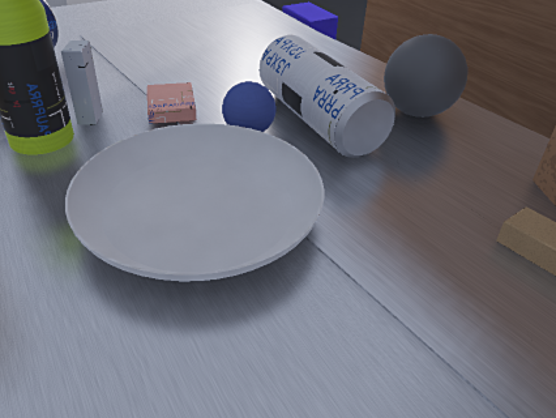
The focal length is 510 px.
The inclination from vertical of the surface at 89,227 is 57 deg.
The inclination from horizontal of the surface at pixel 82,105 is 90 deg.
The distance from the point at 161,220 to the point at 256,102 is 5 inches.
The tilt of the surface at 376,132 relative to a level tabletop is 90 deg.
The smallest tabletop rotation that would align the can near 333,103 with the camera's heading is 29 deg.
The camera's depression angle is 38 deg.
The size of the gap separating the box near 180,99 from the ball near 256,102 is 1 inch.
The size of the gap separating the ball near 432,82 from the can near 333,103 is 1 inch.
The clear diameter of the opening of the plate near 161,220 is 6 inches.
